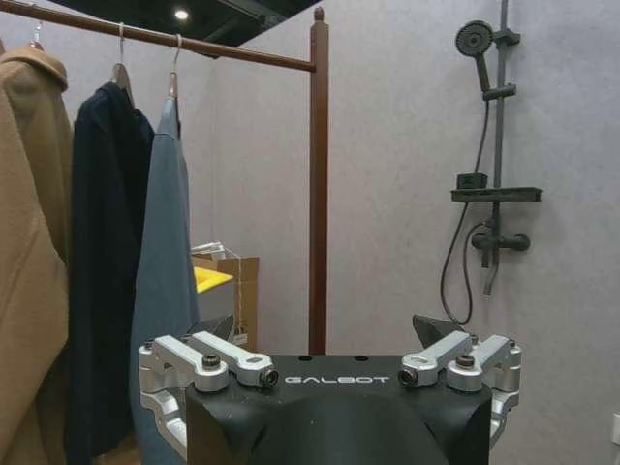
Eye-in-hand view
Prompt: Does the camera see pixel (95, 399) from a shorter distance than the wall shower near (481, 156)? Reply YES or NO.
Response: YES

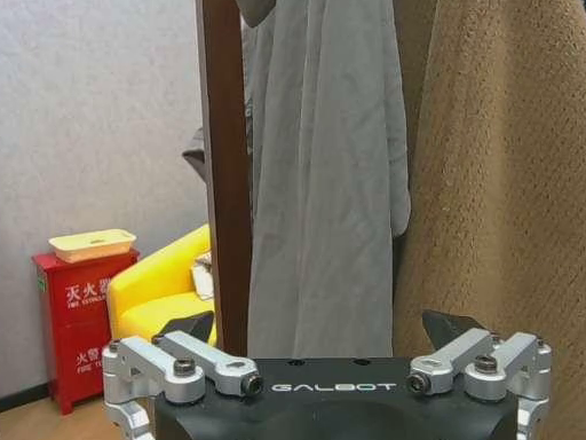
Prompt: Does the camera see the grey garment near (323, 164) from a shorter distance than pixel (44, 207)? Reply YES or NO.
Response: YES

